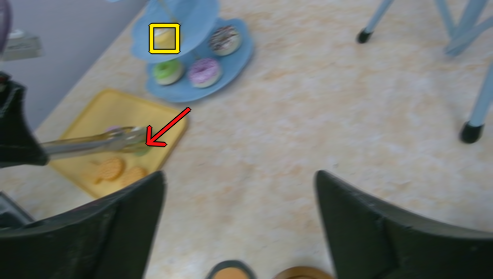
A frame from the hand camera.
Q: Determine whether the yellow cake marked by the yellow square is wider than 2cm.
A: Yes.
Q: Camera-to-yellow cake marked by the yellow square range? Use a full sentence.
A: The camera is 45.5cm from the yellow cake marked by the yellow square.
